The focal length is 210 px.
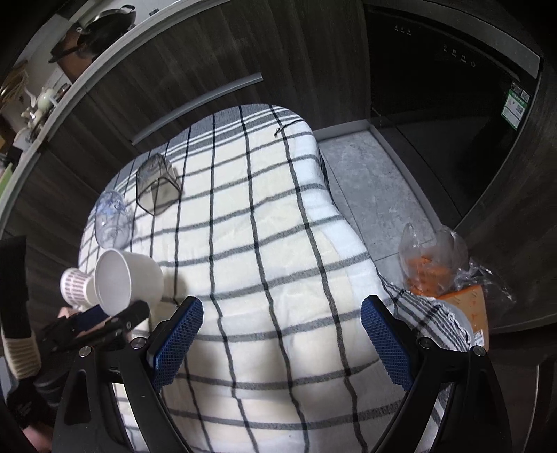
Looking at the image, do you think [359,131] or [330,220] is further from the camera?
[359,131]

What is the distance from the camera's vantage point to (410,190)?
735mm

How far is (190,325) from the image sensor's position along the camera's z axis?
94 millimetres

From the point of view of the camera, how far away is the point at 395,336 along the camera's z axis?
0.072 m

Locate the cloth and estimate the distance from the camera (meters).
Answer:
[279, 244], 0.232 meters

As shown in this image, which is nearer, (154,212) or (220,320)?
(220,320)

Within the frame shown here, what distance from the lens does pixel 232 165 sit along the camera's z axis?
308mm

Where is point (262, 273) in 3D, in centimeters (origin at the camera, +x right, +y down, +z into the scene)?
(-2.0, 3.5, 22.3)

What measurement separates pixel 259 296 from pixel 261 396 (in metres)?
0.104

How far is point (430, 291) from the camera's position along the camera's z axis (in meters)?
0.509

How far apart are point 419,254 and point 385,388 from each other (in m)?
0.489

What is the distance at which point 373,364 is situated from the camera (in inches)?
5.95

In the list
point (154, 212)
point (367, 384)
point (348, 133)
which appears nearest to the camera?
point (367, 384)

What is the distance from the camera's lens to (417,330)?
143 millimetres

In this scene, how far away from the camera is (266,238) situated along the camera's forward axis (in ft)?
0.787

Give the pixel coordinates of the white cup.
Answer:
[127,277]

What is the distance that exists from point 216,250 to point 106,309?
152 millimetres

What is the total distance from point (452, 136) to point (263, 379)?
612mm

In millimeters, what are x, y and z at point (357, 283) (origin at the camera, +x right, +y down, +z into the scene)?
(72, 42, 194)
